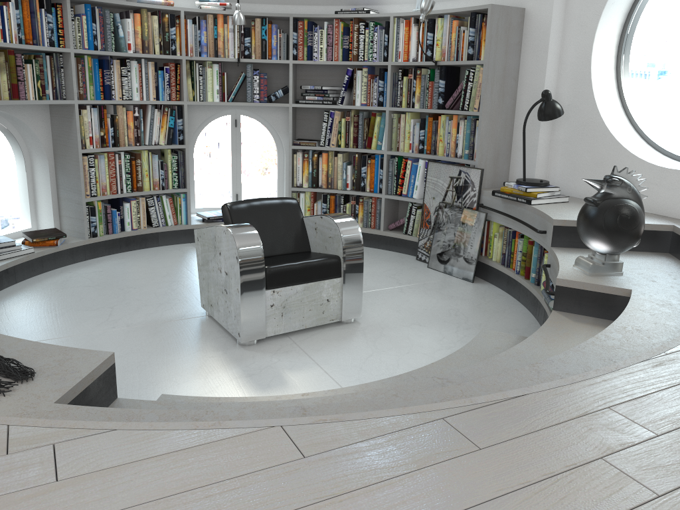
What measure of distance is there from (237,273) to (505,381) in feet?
5.65

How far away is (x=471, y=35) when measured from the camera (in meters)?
4.51

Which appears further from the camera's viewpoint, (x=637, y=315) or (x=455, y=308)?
(x=455, y=308)

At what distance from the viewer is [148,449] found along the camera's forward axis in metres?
1.20

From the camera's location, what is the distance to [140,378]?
9.56 feet

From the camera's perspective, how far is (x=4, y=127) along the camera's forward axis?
44.6 feet

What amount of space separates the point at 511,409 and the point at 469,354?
5.01ft

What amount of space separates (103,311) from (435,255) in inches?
101

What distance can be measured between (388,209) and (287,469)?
4363 mm

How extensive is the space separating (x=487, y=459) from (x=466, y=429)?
111mm

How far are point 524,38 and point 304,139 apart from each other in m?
2.13

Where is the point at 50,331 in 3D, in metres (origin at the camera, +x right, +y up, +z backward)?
(-1.69, -0.55, -3.43)

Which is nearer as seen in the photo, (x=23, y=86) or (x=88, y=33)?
(x=23, y=86)

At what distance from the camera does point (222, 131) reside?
3032 centimetres

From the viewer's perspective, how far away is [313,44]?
17.1 ft

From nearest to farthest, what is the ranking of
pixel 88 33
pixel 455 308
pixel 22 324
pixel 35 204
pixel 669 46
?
1. pixel 22 324
2. pixel 455 308
3. pixel 88 33
4. pixel 35 204
5. pixel 669 46

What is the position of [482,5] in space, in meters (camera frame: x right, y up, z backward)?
(1.05, 1.72, -4.36)

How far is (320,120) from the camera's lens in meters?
5.67

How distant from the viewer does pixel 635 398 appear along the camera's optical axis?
4.79 ft

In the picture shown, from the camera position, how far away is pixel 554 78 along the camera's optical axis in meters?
4.38

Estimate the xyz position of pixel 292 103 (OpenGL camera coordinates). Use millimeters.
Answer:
(-432, 1214, -5355)

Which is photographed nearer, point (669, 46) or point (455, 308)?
point (455, 308)

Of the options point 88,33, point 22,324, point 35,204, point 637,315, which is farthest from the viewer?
point 35,204
